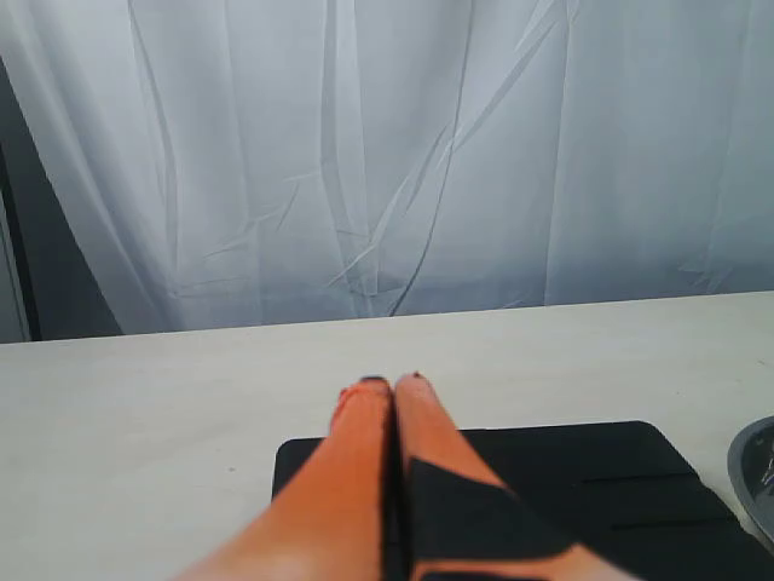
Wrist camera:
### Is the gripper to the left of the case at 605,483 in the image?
yes

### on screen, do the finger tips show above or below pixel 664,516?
The finger tips appear above pixel 664,516 in the picture.

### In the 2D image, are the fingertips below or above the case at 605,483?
The fingertips appear above the case at 605,483 in the 2D image.

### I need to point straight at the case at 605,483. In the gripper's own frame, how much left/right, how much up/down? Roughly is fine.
Shift 14 centimeters to the right and 20 centimeters down.

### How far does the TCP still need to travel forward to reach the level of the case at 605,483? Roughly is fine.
21 centimeters along the approach axis.

